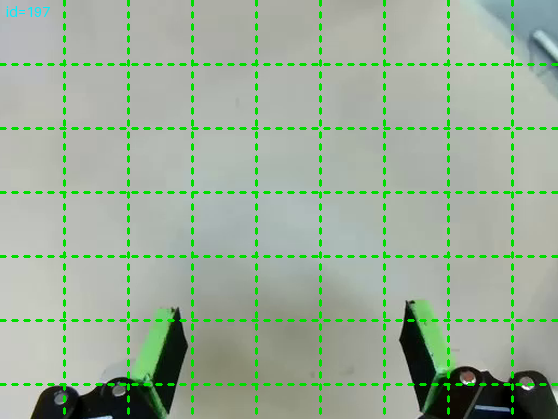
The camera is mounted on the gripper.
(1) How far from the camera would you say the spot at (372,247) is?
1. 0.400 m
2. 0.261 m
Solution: 2.
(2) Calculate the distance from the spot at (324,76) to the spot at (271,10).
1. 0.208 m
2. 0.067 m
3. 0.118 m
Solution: 2.
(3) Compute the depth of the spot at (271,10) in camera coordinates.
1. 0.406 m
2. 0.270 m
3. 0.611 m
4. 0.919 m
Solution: 2.
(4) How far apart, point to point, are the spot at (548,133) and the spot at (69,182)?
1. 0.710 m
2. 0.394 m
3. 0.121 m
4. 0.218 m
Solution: 2.
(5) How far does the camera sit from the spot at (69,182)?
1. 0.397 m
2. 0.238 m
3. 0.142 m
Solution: 2.
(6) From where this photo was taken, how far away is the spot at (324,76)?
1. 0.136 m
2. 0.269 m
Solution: 2.
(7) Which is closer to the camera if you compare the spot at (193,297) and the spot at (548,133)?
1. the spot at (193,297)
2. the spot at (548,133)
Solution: 1.
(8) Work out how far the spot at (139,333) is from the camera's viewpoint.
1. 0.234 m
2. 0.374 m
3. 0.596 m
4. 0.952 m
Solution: 1.
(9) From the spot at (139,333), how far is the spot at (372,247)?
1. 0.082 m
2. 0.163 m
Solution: 2.
